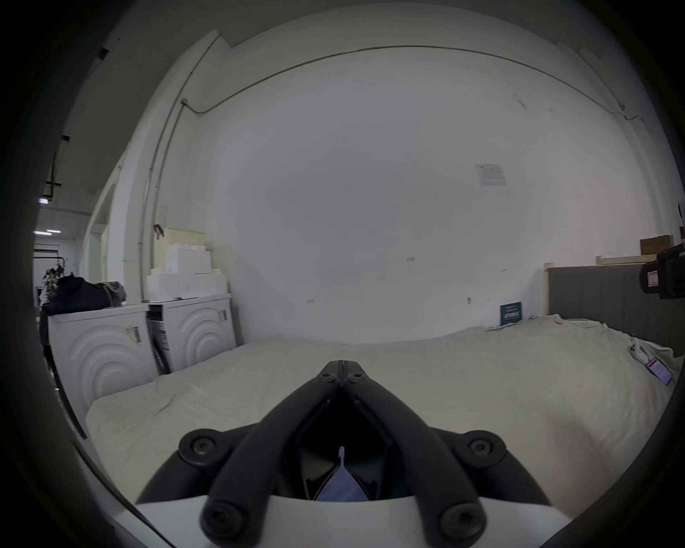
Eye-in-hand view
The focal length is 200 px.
[request] Quick check: how far is pixel x=318, y=274 from pixel x=436, y=152? (Unit: cm) Leave out the unit.
[reply] 112.2
[request] Distance of pixel x=249, y=273 from the lens? (Unit: cm) Leave out the unit.
[reply] 138.1
[request] is pixel x=243, y=289 more distant from the lens than pixel x=436, y=152
Write 1 for yes and 0 for no.
[reply] 1
[request] How far is pixel x=382, y=344 from where the picture was taken? (Unit: cm) Leave out the unit.
[reply] 106.6
[request] Depth-wise, pixel x=318, y=274 or pixel x=452, y=334: which comes first?
[reply] pixel x=452, y=334
[request] What is the true 3D distance from pixel x=243, y=289 to pixel x=371, y=131? (Unit: cm) Leave out the unit.
[reply] 146.7
[request] Estimate depth: pixel x=371, y=131. (Unit: cm) Leave out the unit.
[reply] 116.7
[request] How far do you reckon pixel x=382, y=344 is from pixel x=249, y=273? (Unit: cm) Leave out the unit.
[reply] 103.5
